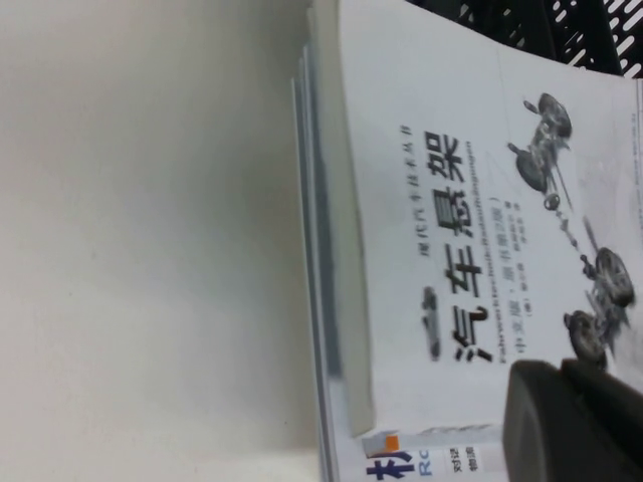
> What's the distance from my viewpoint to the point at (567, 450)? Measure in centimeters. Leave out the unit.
7.8
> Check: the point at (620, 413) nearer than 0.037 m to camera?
No.
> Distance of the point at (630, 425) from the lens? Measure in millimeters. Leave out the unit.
86
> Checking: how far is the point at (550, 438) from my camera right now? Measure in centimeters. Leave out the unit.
8.2
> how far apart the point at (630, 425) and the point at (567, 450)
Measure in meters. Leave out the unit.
0.015
